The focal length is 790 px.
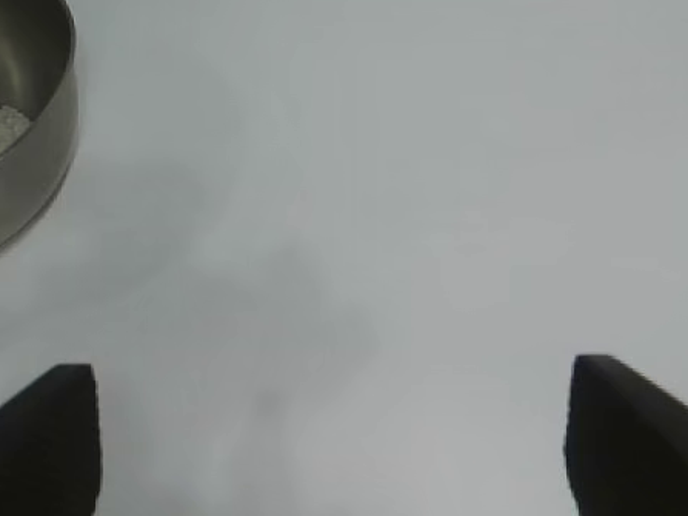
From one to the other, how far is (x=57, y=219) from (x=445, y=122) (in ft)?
0.775

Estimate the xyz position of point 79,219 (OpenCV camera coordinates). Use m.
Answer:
(-0.148, -0.022, 0.438)

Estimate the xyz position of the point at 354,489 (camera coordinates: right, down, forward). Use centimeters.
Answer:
(0.4, 9.8, 34.2)

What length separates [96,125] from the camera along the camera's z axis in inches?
19.17

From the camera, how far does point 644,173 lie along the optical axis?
0.455 m

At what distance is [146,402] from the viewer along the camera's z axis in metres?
0.368

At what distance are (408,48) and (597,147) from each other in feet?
0.475

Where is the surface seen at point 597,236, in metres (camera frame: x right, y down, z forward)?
(0.135, -0.012, 0.427)

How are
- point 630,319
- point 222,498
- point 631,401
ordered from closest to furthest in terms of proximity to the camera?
1. point 631,401
2. point 222,498
3. point 630,319

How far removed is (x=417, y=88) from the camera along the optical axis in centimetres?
50.5

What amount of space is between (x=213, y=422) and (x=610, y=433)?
0.275 m

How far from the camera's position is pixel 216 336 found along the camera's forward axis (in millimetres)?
389

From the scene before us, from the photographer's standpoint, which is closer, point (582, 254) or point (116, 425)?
point (116, 425)

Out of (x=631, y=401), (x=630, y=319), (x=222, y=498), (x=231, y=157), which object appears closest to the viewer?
(x=631, y=401)

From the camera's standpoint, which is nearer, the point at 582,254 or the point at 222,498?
the point at 222,498

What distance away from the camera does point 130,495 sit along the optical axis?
1.118 ft

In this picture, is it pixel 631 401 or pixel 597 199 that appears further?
pixel 597 199

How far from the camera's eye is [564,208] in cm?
43.9

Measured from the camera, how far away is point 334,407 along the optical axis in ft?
1.199

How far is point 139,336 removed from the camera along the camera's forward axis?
0.390m

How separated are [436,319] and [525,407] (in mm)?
59

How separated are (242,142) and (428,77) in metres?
0.131

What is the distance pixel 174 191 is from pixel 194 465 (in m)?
0.167
